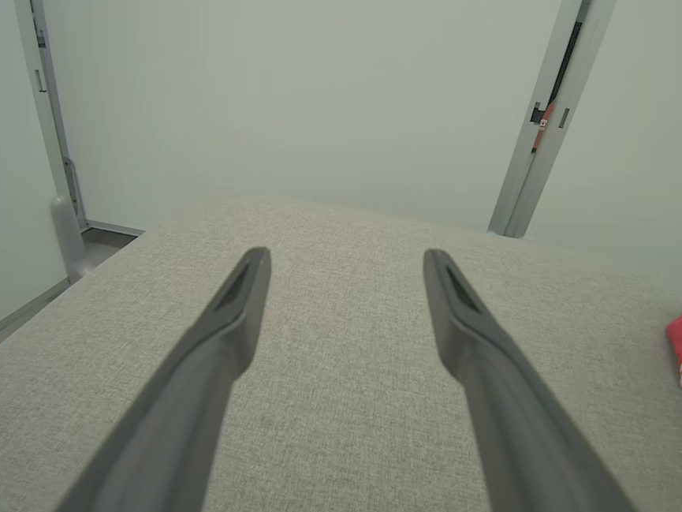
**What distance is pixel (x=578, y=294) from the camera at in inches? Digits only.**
14.8

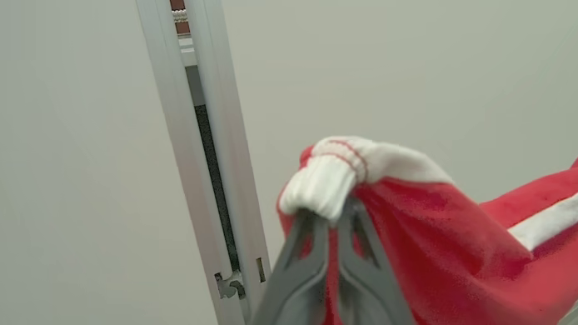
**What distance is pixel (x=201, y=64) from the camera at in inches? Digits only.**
18.4

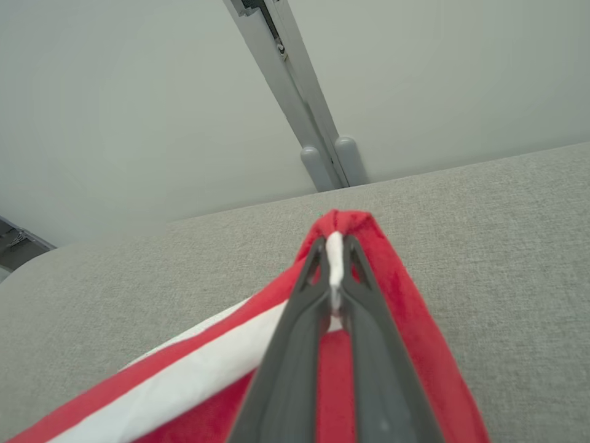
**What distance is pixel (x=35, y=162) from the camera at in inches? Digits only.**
28.7

